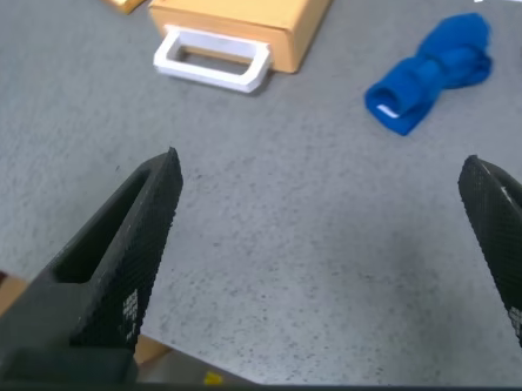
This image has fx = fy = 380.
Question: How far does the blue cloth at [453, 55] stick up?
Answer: About 5.5 cm.

